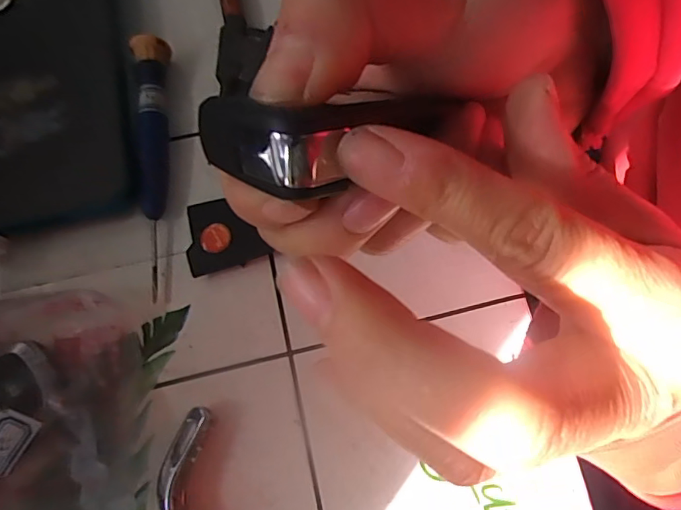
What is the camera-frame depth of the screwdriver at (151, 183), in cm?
21.6
